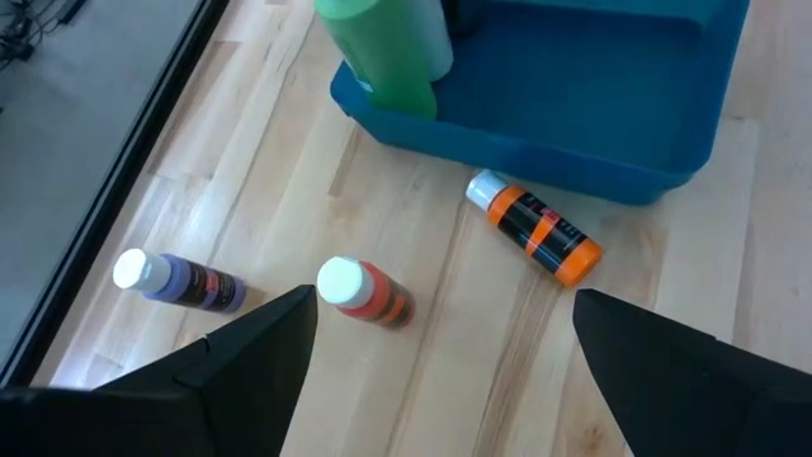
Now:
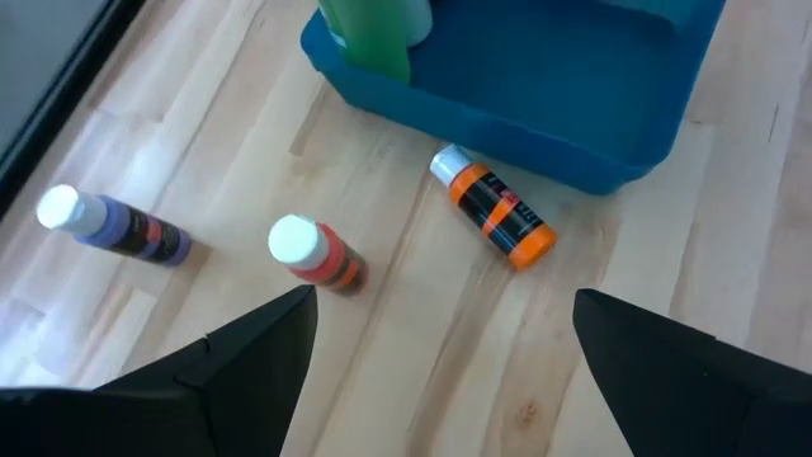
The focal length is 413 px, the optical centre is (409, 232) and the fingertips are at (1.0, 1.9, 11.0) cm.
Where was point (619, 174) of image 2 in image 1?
[659, 183]
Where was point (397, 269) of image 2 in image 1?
[443, 298]
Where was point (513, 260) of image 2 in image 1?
[559, 278]
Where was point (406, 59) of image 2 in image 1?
[431, 94]
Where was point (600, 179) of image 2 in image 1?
[639, 190]
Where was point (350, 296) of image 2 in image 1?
[399, 329]
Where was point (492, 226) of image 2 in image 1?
[535, 246]
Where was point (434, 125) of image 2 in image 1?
[465, 154]
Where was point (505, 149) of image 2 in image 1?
[537, 170]
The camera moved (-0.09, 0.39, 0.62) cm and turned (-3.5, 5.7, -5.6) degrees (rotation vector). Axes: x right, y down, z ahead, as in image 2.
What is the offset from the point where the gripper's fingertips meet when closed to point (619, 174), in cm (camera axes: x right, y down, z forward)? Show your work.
In image 1: (659, 183)
Lens distortion: small
With the camera's turn undone = (659, 183) rotated by (3.5, -5.7, 5.6) degrees = (612, 182)
Parallax in y = 182 - 174 = 8 px, too small to triangulate
Depth ≈ 24.2 cm
Right of the camera = (x - centre x) * depth / focal length = (619 - 409) * 24.2 / 413 = 12.3 cm
Down from the camera = (y - centre y) * depth / focal length = (174 - 232) * 24.2 / 413 = -3.4 cm
From the fingertips = (right, down, depth) - fingertips = (12.3, -3.4, 24.2) - (1.0, 1.9, 11.0) = (11.3, -5.3, 13.2) cm
If I closed now, would that point be between the fingertips? no
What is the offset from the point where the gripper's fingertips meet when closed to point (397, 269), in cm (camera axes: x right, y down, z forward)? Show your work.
In image 1: (443, 298)
Lens distortion: small
With the camera's turn undone = (443, 298) rotated by (3.5, -5.7, 5.6) degrees = (396, 273)
Parallax in y = 273 - 269 = 4 px, too small to triangulate
Depth ≈ 30.2 cm
Right of the camera = (x - centre x) * depth / focal length = (397 - 409) * 30.2 / 413 = -0.9 cm
Down from the camera = (y - centre y) * depth / focal length = (269 - 232) * 30.2 / 413 = 2.7 cm
From the fingertips = (right, down, depth) - fingertips = (-0.9, 2.7, 30.2) - (1.0, 1.9, 11.0) = (-1.9, 0.8, 19.2) cm
If I closed now, would that point be between the fingertips? no
